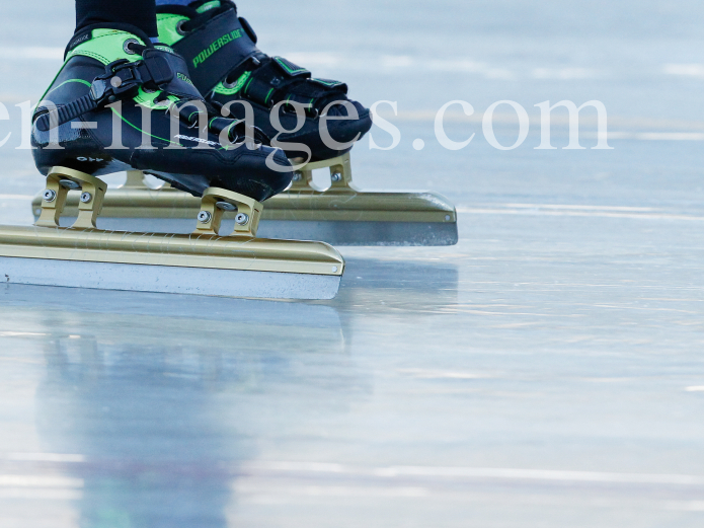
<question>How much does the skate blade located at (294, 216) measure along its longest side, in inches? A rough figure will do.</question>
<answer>About 17 in</answer>
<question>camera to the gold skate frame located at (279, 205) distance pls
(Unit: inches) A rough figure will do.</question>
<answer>About 80 in</answer>
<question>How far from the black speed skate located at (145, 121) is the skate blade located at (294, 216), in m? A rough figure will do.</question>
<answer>About 0.25 m</answer>
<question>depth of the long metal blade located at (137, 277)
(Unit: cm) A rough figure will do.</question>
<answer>About 180 cm</answer>
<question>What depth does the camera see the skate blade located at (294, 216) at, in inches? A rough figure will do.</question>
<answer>About 80 in</answer>
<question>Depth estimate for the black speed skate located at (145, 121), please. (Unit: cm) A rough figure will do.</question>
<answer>About 186 cm</answer>
